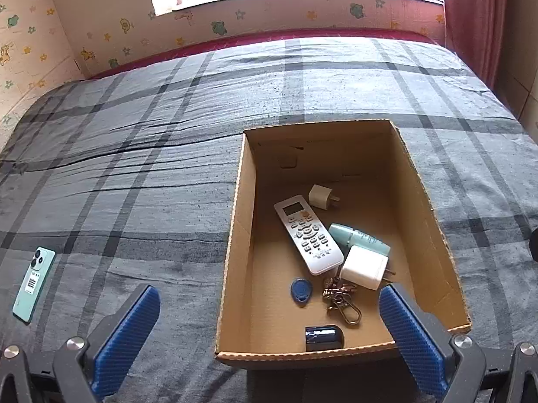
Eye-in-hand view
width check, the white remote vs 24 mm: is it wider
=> Yep
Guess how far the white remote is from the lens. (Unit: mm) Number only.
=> 332
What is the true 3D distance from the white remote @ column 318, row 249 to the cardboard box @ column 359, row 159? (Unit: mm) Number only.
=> 165
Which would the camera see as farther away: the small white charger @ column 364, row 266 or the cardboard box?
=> cardboard box
